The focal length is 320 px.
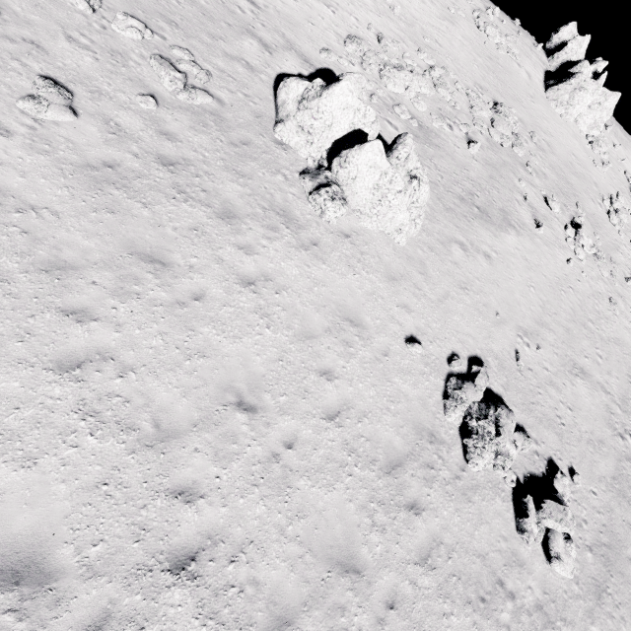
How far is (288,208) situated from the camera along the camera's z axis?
10.3 m

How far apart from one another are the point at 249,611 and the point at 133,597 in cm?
206

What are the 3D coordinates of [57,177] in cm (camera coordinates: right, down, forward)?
(-599, -320, 734)

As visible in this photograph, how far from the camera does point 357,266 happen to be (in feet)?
35.1

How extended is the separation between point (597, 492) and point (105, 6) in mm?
24841

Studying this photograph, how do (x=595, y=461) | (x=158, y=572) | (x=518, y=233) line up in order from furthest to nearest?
(x=518, y=233) → (x=595, y=461) → (x=158, y=572)

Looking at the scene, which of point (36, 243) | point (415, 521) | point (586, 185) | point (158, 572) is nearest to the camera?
point (158, 572)

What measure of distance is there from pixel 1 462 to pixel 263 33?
16.9m

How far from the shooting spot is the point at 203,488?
6.25 meters

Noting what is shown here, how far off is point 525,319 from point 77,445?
16.7m

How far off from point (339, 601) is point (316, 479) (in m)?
2.34

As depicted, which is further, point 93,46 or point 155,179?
point 93,46

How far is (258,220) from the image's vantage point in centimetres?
955

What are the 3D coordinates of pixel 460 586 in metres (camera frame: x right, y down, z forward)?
(3.73, 6.95, 8.10)

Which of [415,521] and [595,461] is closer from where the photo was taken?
[415,521]

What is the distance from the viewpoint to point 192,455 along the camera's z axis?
21.0 ft

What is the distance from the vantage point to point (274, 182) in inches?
411

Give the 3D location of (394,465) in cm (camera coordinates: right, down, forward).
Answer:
(215, 408, 855)

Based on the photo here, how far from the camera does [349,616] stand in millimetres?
6590

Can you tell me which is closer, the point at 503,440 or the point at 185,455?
the point at 185,455

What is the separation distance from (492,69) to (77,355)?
30522mm

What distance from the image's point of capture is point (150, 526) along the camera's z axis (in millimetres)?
5629

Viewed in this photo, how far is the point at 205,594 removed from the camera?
561cm
